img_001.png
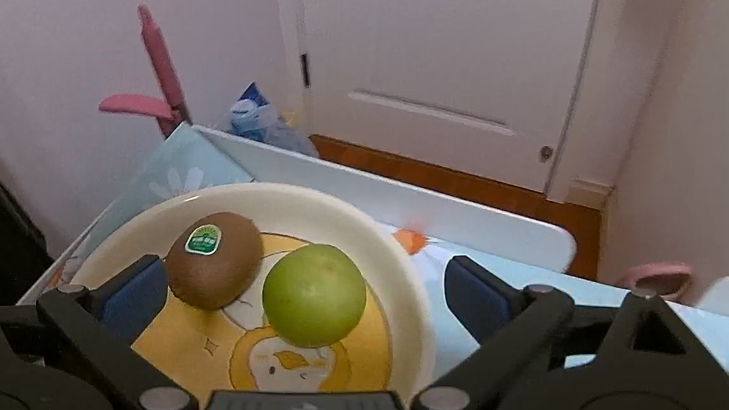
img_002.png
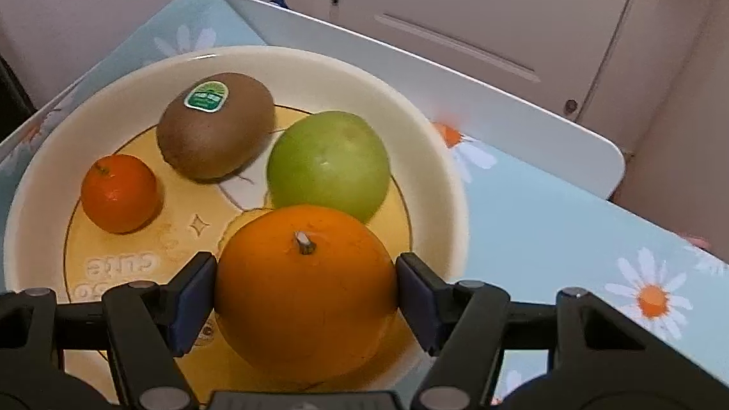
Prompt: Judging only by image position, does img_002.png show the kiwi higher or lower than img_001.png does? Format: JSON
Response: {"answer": "higher"}

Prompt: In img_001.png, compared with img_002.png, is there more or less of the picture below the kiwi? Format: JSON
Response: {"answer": "less"}

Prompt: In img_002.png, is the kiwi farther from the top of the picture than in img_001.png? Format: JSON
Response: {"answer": "no"}

